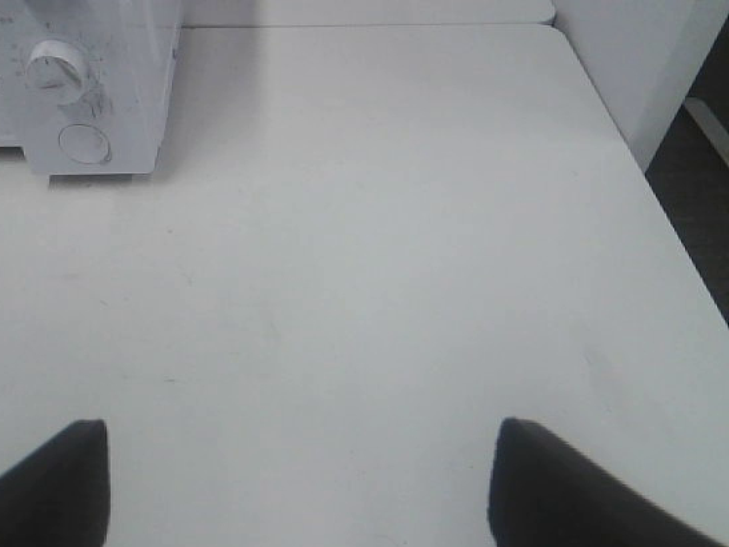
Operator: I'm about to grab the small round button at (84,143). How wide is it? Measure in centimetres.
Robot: It's about 3.5 cm across.
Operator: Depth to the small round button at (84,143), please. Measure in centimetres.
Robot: Depth: 48.9 cm.
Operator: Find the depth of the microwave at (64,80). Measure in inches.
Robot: Estimated at 16.9 in.
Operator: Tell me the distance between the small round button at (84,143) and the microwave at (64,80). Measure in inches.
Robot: Roughly 2.6 in.
